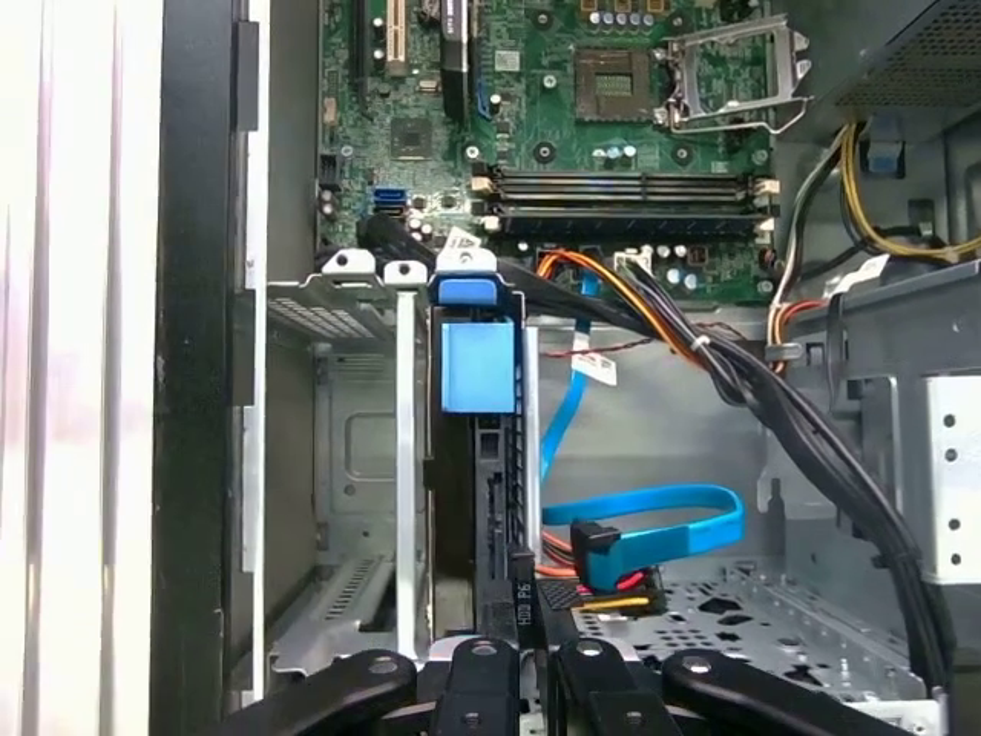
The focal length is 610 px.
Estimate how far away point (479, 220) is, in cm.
32.0
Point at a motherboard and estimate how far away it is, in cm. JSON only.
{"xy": [501, 121], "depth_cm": 32.4}
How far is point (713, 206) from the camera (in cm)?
32.4
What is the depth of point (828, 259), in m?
0.338
